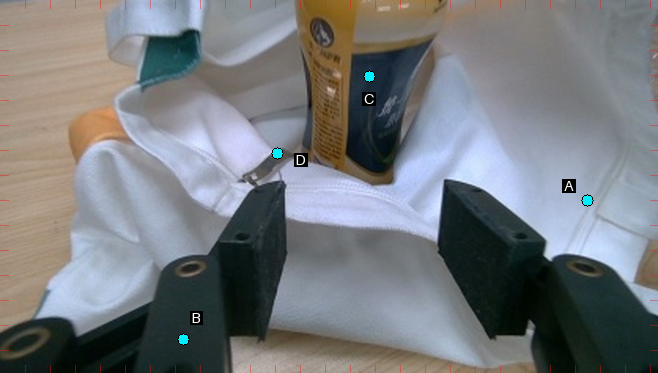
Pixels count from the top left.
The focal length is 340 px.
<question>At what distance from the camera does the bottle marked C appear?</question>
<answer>13.8 cm</answer>
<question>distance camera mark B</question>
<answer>5.0 cm</answer>
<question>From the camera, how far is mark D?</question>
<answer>17.2 cm</answer>
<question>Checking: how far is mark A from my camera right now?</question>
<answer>20.4 cm</answer>
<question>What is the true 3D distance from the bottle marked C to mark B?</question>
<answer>11.7 cm</answer>
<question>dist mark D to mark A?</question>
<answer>18.5 cm</answer>
